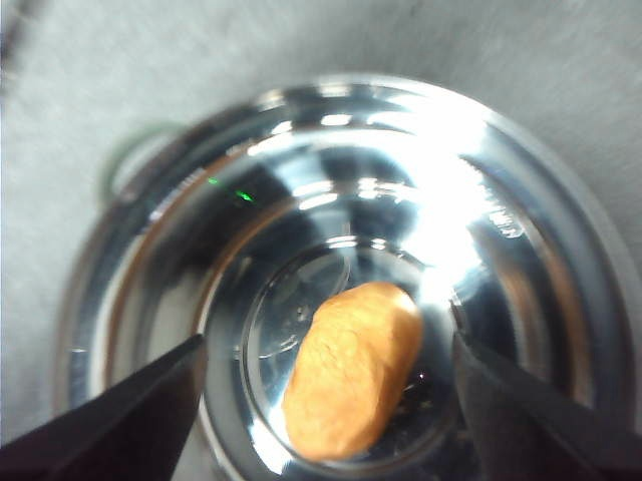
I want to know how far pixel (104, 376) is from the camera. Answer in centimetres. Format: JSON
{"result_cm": 21.6}

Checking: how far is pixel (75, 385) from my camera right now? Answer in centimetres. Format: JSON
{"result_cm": 20.7}

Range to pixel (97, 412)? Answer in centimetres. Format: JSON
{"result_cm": 8.3}

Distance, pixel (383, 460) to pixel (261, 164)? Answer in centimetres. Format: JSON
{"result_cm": 17.7}

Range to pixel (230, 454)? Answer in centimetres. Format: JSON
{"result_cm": 26.7}

